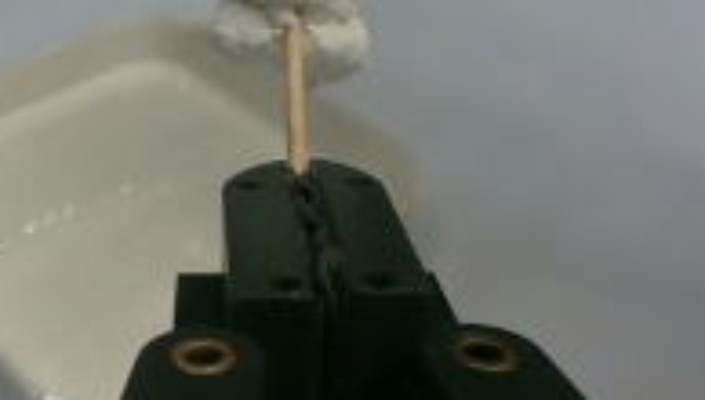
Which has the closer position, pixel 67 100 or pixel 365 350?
pixel 365 350

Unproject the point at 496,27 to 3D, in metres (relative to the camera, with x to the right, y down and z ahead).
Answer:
(0.066, -0.082, 0.390)

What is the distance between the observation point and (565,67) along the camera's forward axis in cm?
37.0

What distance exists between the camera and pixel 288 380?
78 millimetres

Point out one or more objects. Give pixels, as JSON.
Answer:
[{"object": "thin wooden skewer", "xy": [292, 110]}]

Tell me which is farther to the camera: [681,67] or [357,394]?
[681,67]

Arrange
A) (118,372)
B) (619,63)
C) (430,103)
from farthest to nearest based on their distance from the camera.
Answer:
1. (619,63)
2. (430,103)
3. (118,372)

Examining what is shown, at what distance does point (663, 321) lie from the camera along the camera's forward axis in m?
0.265

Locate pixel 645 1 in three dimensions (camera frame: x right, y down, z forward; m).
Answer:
(0.145, -0.100, 0.429)

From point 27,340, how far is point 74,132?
0.097 m

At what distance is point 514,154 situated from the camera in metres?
0.318

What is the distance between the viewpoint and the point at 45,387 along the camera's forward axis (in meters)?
0.204

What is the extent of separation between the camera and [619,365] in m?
0.248

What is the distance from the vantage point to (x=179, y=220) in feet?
0.851

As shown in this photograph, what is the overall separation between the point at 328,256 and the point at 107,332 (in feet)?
0.505

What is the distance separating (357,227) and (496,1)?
0.341 m

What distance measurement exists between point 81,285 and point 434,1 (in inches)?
9.51

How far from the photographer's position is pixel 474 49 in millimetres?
372
